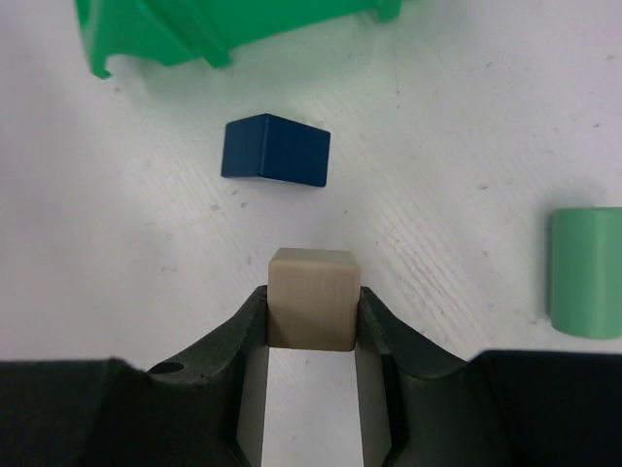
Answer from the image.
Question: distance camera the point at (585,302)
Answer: 18 centimeters

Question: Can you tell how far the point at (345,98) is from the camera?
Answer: 20 centimeters

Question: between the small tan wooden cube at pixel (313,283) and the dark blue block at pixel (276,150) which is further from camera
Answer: the dark blue block

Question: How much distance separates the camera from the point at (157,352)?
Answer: 22 centimeters

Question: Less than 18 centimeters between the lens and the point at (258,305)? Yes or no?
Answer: yes

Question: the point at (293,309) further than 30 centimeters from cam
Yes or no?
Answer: no

